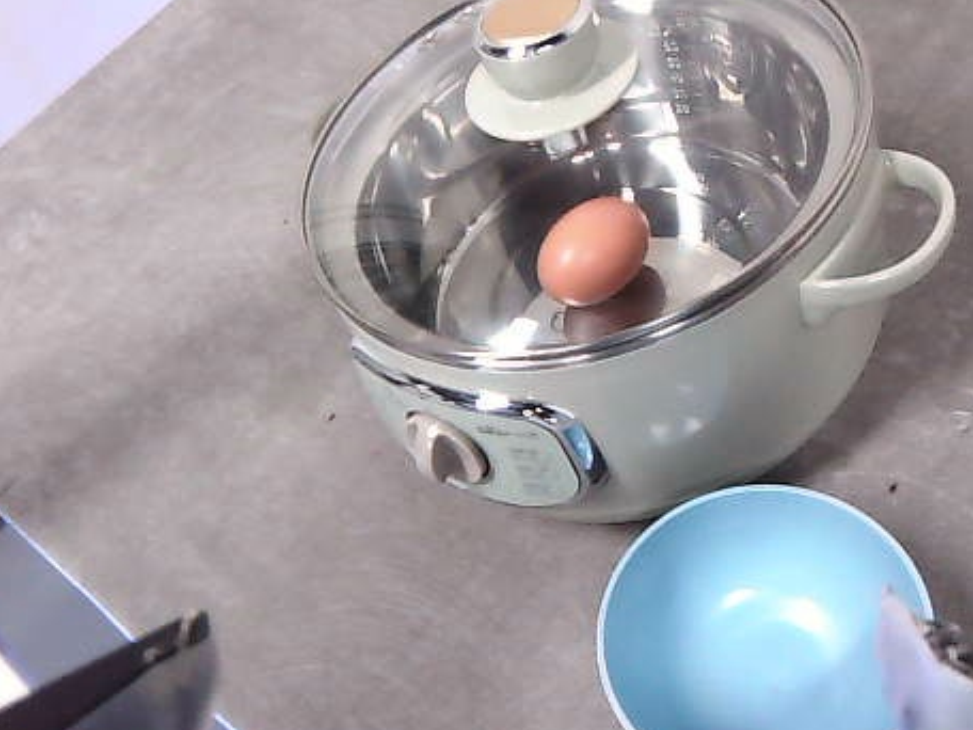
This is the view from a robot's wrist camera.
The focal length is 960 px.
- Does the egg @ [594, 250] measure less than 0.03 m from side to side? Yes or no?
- No
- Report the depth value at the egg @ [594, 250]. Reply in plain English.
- Approximately 0.432 m.
